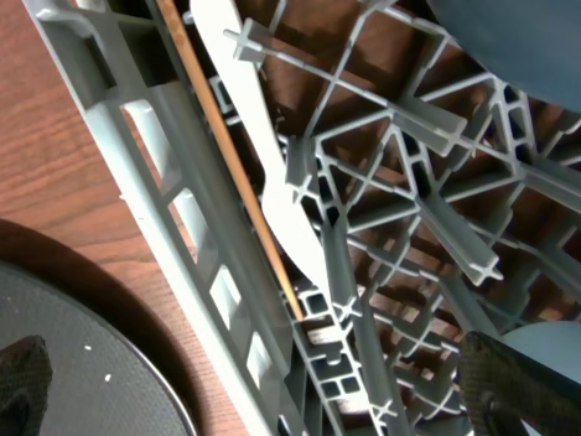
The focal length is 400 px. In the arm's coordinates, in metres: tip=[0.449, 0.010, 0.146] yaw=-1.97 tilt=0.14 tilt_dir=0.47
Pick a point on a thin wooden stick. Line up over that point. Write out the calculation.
Thin wooden stick: at (176, 29)
Going straight down, the gripper lands at: (280, 208)
Gap right in the image ~ -0.053 m
Gap up in the image ~ 0.088 m
Image right, in the arm's axes = (cos(yaw), sin(yaw)) = (cos(-1.97), sin(-1.97)) = (-0.389, -0.921)
Image up, in the arm's axes = (-sin(yaw), cos(yaw)) = (0.921, -0.389)
Move = gap right * image right + gap up * image up = -0.053 * (-0.389, -0.921) + 0.088 * (0.921, -0.389) = (0.102, 0.015) m
New position = tip + move = (0.449, 0.010) + (0.102, 0.015) = (0.551, 0.025) m
Distance to move = sqrt(0.102**2 + 0.015**2) = 0.103 m
Lined up to begin with (within 0.02 m)? 0.103 >= 0.02, so no
